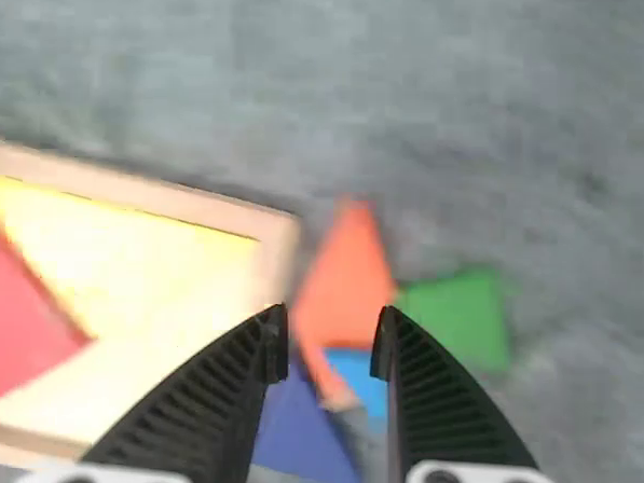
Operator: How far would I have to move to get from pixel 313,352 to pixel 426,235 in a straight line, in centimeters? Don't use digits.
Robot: Six centimetres.
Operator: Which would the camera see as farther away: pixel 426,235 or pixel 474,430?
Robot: Pixel 426,235.
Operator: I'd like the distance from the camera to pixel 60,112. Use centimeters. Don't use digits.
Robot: Sixteen centimetres.
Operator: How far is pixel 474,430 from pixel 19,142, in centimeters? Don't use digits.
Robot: Sixteen centimetres.
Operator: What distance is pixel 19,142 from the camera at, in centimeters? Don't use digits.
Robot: Sixteen centimetres.
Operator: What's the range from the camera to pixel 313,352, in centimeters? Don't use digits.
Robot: Eighteen centimetres.
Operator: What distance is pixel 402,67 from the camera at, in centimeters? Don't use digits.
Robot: Sixteen centimetres.
